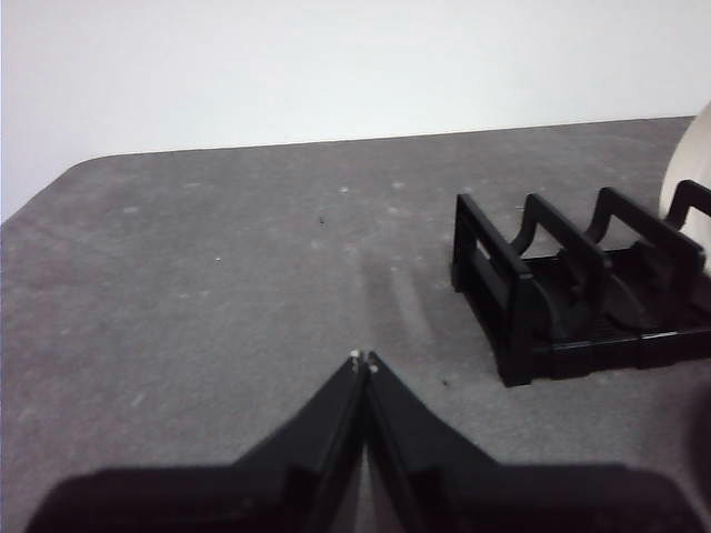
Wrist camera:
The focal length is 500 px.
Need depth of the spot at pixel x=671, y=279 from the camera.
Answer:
308 millimeters
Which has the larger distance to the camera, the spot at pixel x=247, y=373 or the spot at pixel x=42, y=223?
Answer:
the spot at pixel x=42, y=223
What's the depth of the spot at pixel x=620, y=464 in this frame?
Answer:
254 millimeters
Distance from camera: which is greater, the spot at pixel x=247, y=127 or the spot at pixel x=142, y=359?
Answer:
the spot at pixel x=247, y=127
